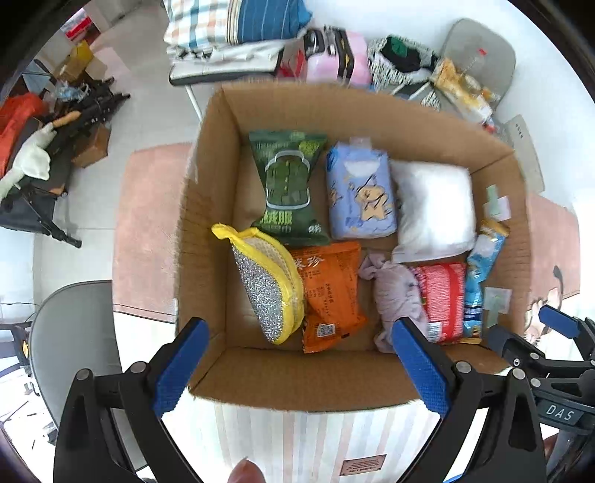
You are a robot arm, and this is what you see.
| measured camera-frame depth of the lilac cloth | 0.214 metres. |
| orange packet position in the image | x=329, y=293 |
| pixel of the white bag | x=433, y=207 |
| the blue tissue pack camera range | 0.232 metres. |
